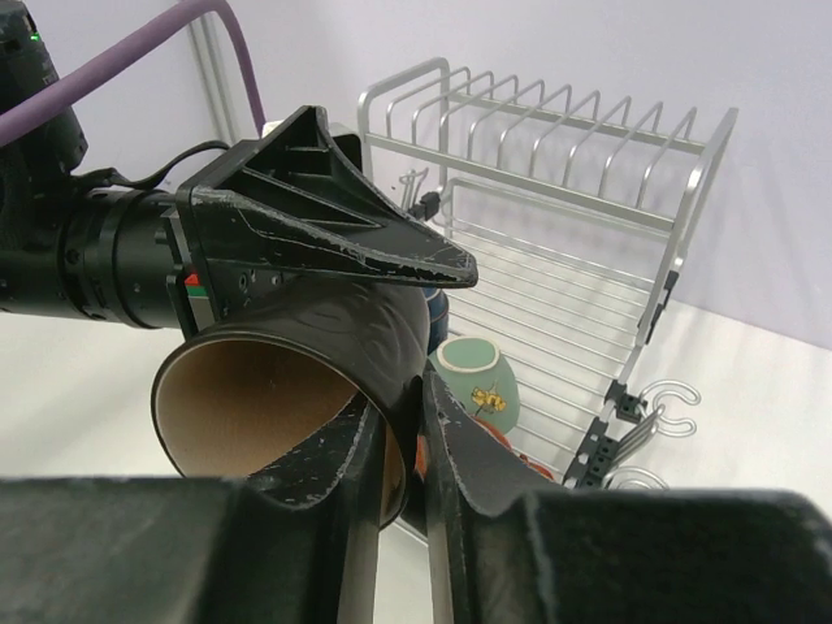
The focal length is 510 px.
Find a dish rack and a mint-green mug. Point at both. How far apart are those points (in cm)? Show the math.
Dish rack: pixel (572, 195), depth ≈ 39.9 cm
Mint-green mug: pixel (475, 377), depth ≈ 38.9 cm
Gap in the image plane ≈ 16.2 cm
Depth gap = 39.9 - 38.9 = 1.0 cm
Straight-line distance = √(gap in the image plane² + depth gap²) = √(16.2² + 1.0²) = 16.2 cm
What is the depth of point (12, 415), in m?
0.498
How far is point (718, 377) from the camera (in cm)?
51.7
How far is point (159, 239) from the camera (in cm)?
18.4
